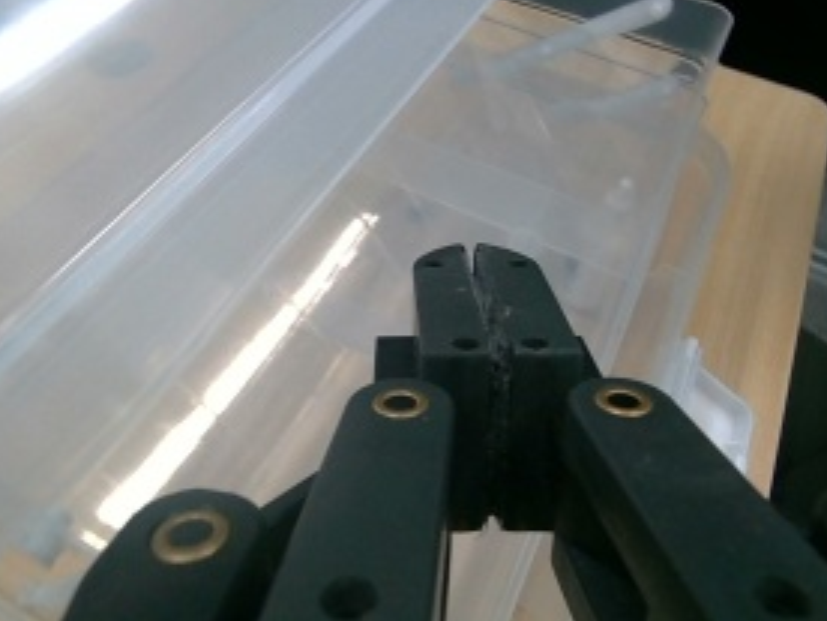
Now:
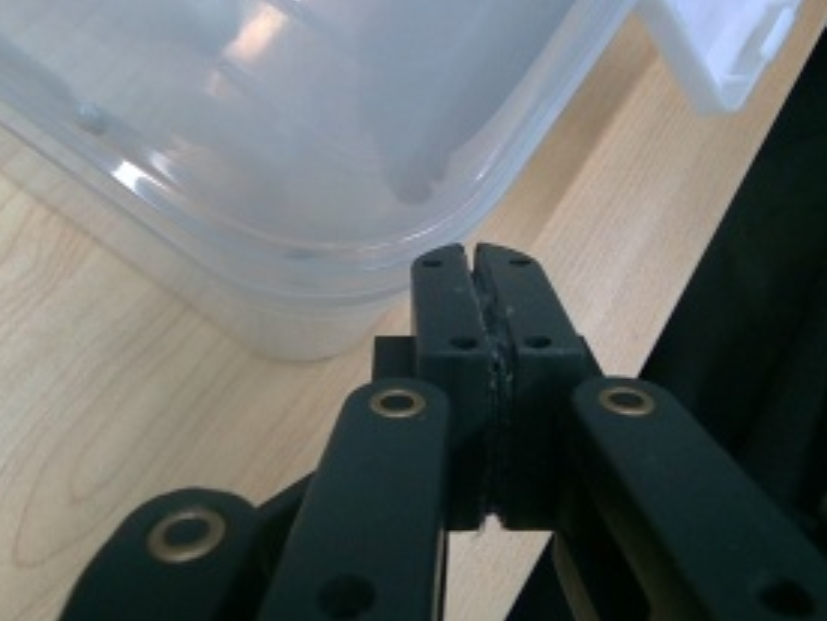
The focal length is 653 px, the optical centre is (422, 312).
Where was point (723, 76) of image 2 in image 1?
hidden
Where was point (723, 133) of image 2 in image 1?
hidden
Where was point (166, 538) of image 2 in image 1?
on the gripper
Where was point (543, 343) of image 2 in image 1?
on the gripper
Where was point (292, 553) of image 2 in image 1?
on the gripper
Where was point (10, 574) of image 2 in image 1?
out of view
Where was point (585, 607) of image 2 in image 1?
on the gripper
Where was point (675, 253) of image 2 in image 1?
out of view
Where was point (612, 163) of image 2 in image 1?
hidden
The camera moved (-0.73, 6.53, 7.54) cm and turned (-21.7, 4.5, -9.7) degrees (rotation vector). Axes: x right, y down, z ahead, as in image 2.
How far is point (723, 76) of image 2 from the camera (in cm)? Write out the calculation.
In image 1: hidden, so can't triangulate
Estimated depth: about 19.1 cm
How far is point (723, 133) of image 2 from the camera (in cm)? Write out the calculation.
In image 1: hidden, so can't triangulate
Estimated depth: about 26.6 cm
